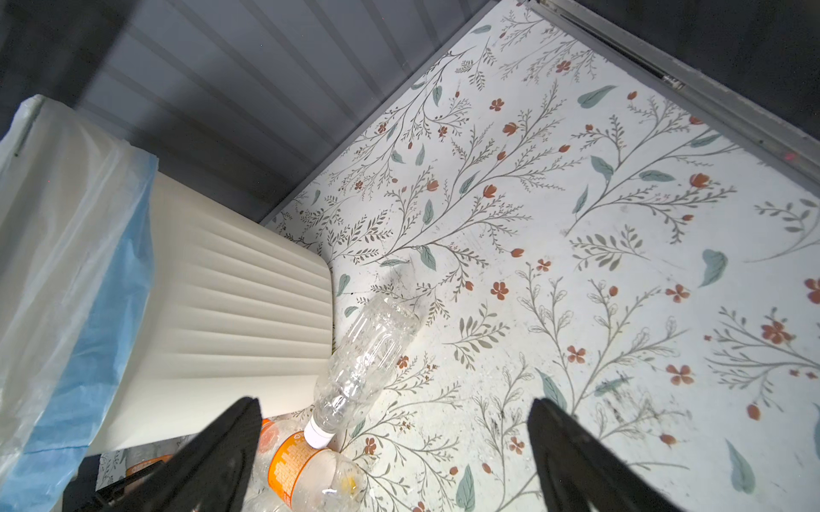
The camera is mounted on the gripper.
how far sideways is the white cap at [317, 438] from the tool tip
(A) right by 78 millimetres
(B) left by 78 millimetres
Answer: (B)
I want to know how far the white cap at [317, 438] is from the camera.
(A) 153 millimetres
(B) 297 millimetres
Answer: (B)
